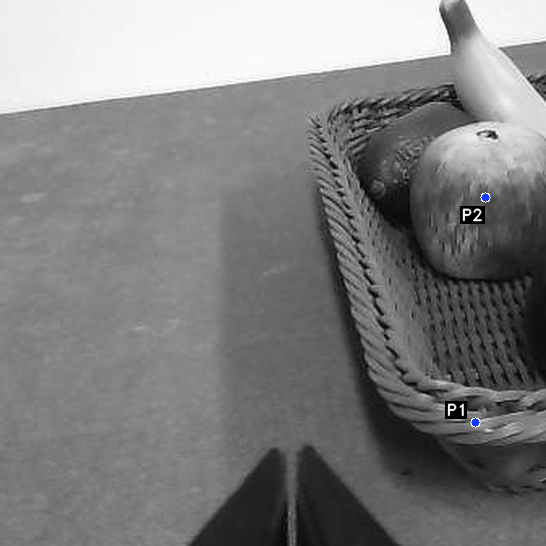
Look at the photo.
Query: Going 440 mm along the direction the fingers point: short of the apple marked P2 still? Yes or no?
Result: No
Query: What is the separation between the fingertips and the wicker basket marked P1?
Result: About 101 mm.
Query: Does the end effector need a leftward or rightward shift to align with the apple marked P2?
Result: Right, as far as I can tell.
